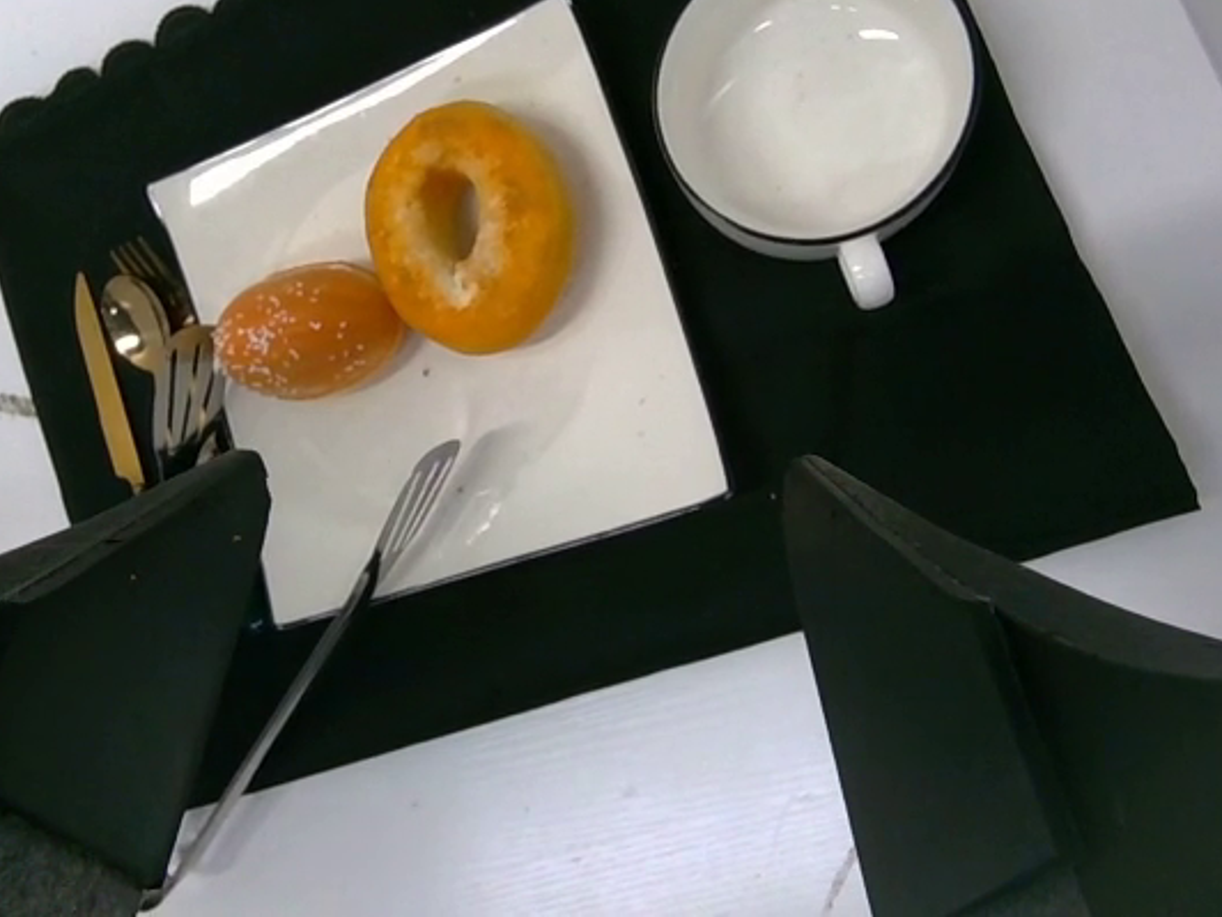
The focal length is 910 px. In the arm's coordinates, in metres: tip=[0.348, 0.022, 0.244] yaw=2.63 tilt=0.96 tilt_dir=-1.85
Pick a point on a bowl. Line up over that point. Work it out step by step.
Bowl: at (821, 86)
Spot straight below the gripper: (717, 436)
Offset right in the picture ~ 0.039 m
Offset up in the picture ~ 0.130 m
Picture right, in the arm's axes = (cos(yaw), sin(yaw)) = (cos(2.63), sin(2.63)) = (-0.872, 0.490)
Picture up, in the arm's axes = (-sin(yaw), cos(yaw)) = (-0.490, -0.872)
Move = offset right * picture right + offset up * picture up = 0.039 * (-0.872, 0.490) + 0.130 * (-0.490, -0.872) = (-0.098, -0.094) m
Goal = tip + move = (0.348, 0.022) + (-0.098, -0.094) = (0.250, -0.072) m
Distance to move = sqrt((-0.098)**2 + (-0.094)**2) = 0.136 m
Lined up before moving (within 0.02 m)? 0.136 >= 0.02, so no
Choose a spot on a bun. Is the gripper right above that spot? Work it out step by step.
Bun: at (311, 329)
Spot straight below the gripper: (717, 436)
Offset right in the picture ~ -0.154 m
Offset up in the picture ~ 0.042 m
Picture right, in the arm's axes = (cos(yaw), sin(yaw)) = (cos(2.63), sin(2.63)) = (-0.872, 0.490)
Picture up, in the arm's axes = (-sin(yaw), cos(yaw)) = (-0.490, -0.872)
Move = offset right * picture right + offset up * picture up = -0.154 * (-0.872, 0.490) + 0.042 * (-0.490, -0.872) = (0.114, -0.112) m
Goal = tip + move = (0.348, 0.022) + (0.114, -0.112) = (0.462, -0.090) m
Distance to move = sqrt(0.114**2 + (-0.112)**2) = 0.160 m
Lined up (within 0.02 m)? 0.160 >= 0.02, so no
